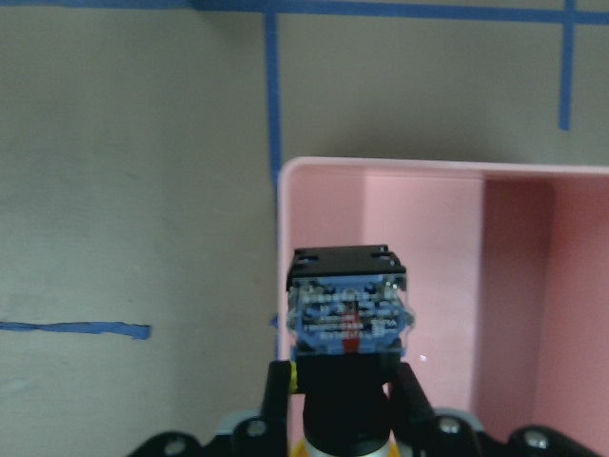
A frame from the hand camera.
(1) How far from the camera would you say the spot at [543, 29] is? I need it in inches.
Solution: 13.5 in
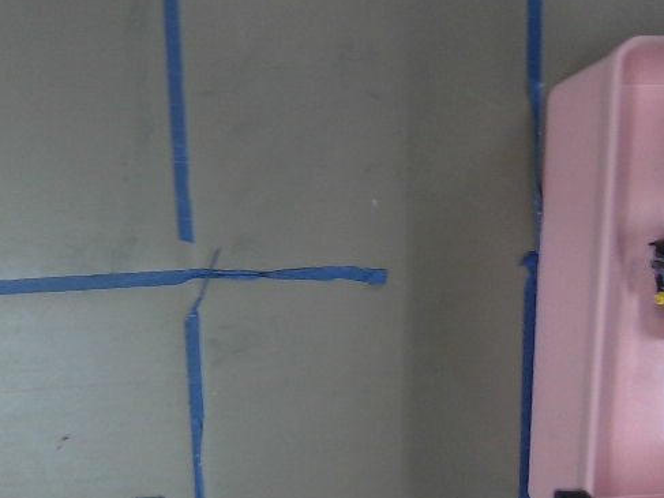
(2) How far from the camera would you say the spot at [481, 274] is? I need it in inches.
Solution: 17.4 in
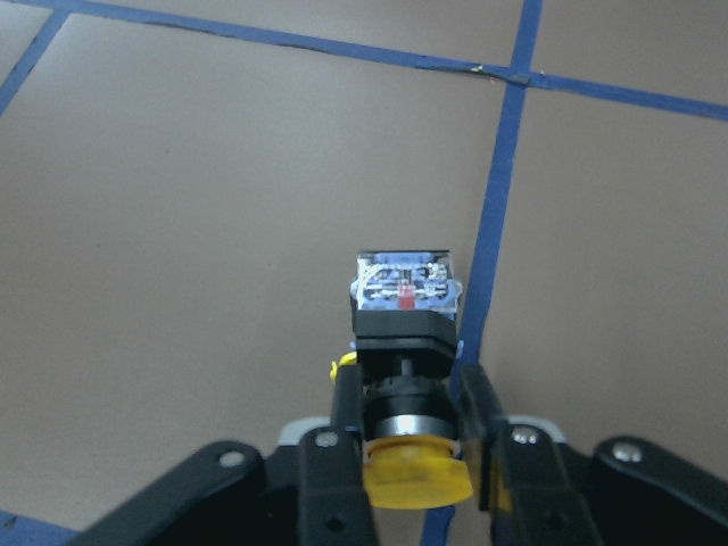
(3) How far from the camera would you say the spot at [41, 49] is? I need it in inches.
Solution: 10.9 in
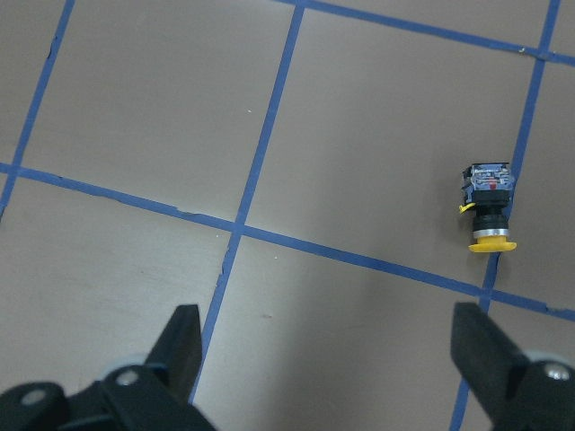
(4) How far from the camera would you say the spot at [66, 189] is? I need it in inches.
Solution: 16.4 in
